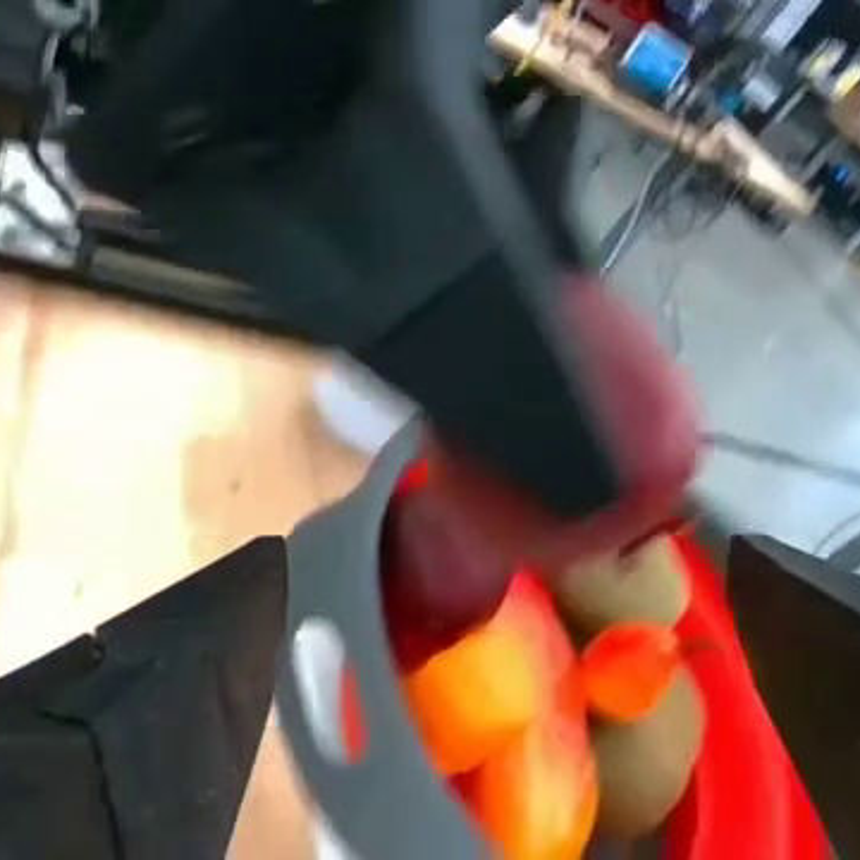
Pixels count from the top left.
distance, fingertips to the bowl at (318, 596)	0.09 metres
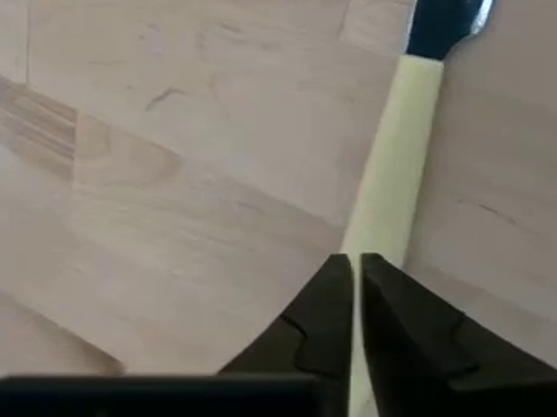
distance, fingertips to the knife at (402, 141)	0.03 metres
